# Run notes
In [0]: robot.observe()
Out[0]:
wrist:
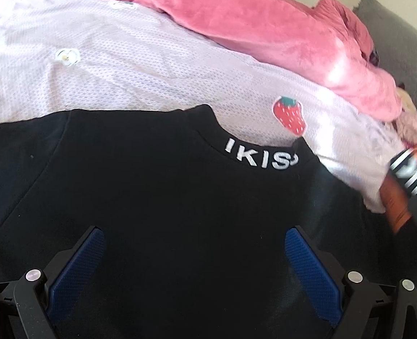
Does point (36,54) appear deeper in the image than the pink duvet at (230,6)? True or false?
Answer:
false
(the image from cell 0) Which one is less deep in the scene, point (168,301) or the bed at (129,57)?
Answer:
point (168,301)
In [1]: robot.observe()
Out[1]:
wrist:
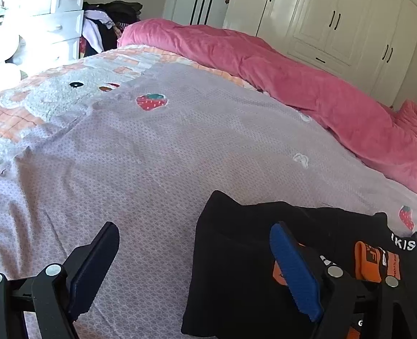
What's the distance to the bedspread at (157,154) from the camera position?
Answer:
27.0 centimeters
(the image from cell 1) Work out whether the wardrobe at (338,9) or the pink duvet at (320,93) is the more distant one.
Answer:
the wardrobe
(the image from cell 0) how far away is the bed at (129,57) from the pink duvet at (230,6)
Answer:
22.5 centimeters
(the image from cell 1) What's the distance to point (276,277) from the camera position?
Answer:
17.1 centimeters
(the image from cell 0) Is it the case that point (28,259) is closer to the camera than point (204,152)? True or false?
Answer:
true
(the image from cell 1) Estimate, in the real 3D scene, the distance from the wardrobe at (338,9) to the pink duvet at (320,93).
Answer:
228.6 centimeters
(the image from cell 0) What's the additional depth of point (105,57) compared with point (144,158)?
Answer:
5.9 centimeters
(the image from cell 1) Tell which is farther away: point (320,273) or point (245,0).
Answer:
point (245,0)
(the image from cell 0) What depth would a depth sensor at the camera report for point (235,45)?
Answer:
34.6 centimeters
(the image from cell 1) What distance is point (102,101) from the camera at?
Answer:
32.4 centimeters
